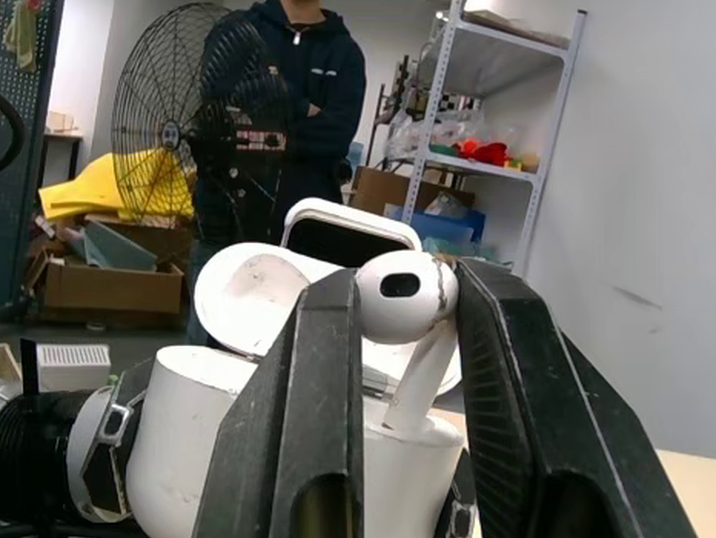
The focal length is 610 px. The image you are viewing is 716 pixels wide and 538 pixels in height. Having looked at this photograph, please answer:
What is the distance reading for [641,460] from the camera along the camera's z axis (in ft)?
0.198

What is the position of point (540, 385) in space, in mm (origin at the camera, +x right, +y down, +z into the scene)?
(20, 13, 66)

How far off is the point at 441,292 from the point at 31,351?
0.818 ft

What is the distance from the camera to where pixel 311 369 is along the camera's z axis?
0.229 ft

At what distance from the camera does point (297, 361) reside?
0.233ft

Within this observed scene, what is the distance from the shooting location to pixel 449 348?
109 mm

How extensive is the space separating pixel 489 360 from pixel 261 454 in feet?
0.097

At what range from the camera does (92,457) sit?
0.246m

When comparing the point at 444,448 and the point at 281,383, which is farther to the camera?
the point at 444,448

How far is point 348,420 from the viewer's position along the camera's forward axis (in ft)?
0.210

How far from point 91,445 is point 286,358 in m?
0.212

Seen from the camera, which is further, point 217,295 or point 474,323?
point 217,295

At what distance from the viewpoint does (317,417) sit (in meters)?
0.065

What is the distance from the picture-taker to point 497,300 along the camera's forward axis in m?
0.079

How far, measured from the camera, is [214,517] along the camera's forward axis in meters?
0.061

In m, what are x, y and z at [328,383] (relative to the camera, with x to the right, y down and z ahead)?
(-0.003, 0.013, 0.068)

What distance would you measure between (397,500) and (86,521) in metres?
0.203

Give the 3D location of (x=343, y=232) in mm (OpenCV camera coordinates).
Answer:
(-4, -11, 182)

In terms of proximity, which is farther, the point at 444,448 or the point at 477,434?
the point at 444,448

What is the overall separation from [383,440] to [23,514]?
21.8cm
